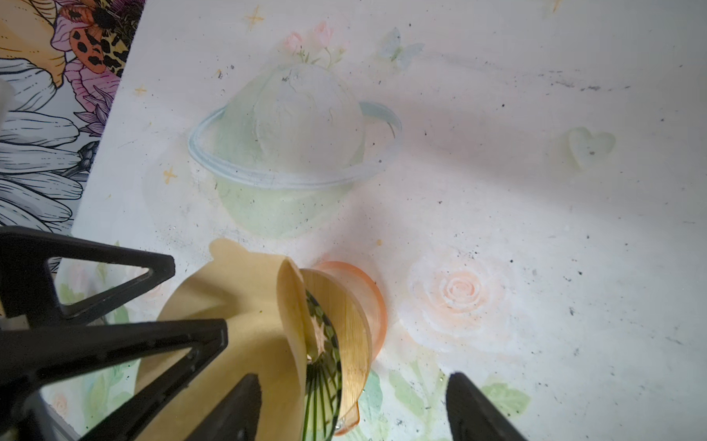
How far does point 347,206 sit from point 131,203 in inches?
12.57

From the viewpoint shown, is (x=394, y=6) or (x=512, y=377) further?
(x=394, y=6)

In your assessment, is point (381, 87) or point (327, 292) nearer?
point (327, 292)

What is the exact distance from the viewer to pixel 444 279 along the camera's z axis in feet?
0.814

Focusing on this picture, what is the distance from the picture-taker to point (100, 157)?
40.0 cm

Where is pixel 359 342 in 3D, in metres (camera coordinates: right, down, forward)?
(0.004, 0.073, 0.164)

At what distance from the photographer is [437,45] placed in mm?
279

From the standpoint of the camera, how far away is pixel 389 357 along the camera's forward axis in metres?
0.253

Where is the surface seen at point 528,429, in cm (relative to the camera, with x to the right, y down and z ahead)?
(15.0, 16.8, 21.4)

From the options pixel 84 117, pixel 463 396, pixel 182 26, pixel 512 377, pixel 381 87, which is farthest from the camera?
pixel 84 117

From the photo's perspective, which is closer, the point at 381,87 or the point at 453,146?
the point at 453,146

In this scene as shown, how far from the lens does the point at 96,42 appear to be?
424 millimetres

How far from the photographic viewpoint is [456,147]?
260 millimetres

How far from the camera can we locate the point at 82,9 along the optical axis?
0.401m

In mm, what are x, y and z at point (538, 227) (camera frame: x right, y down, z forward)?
(164, 7, 232)

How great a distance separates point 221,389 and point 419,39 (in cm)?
33.0

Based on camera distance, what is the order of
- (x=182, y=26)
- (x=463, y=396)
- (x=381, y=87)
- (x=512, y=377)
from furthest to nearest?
1. (x=182, y=26)
2. (x=381, y=87)
3. (x=512, y=377)
4. (x=463, y=396)

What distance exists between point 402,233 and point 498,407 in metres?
0.167

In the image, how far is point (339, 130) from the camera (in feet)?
0.976

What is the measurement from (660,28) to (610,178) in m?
0.121

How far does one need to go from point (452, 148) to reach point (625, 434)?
0.260 metres

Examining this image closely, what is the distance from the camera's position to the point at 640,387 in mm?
199

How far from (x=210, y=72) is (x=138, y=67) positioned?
134 mm
